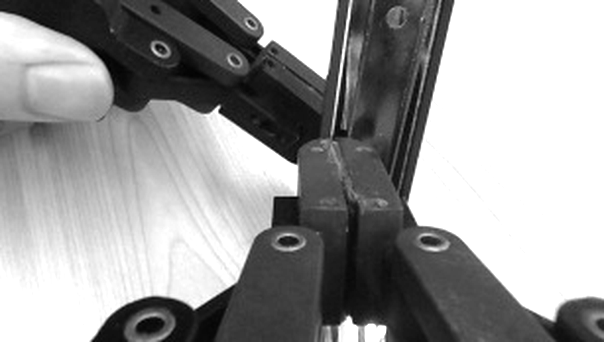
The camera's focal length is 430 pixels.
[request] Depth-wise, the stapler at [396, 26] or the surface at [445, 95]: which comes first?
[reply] The stapler at [396, 26]
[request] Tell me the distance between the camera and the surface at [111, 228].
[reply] About 15.7 centimetres
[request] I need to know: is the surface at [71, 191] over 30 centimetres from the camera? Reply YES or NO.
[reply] NO
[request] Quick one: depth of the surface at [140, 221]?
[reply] About 16.0 centimetres
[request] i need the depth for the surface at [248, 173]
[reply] About 17.2 centimetres
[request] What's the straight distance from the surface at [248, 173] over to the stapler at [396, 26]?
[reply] About 9.9 centimetres
